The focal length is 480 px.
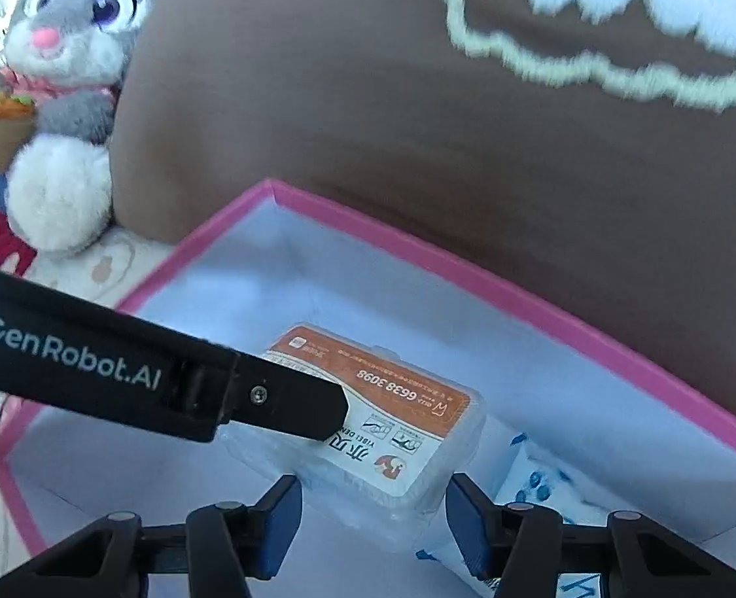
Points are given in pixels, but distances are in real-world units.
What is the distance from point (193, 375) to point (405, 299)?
148 mm

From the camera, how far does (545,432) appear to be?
22.1cm

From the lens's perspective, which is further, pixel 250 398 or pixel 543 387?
pixel 543 387

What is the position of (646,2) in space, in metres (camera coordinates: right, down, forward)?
(0.097, -0.112, 0.130)

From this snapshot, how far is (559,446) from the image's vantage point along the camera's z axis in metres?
0.220

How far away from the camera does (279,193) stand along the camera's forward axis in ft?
0.836

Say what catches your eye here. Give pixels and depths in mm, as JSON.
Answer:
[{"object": "small white-and-blue packet", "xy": [540, 479], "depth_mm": 213}, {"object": "plush rabbit", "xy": [62, 53], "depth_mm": 372}]

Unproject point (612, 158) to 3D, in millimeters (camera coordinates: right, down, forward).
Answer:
(92, -57, 164)

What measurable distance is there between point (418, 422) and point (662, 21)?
164 mm

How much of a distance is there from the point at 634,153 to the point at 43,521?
0.947 feet

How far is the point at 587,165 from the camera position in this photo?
17.2 cm

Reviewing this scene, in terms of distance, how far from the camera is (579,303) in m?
0.199

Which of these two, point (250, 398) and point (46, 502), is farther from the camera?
point (46, 502)

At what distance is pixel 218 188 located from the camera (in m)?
0.330

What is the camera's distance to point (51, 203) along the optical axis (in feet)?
1.262

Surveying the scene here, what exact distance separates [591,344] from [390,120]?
0.459ft

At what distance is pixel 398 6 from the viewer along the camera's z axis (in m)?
0.204
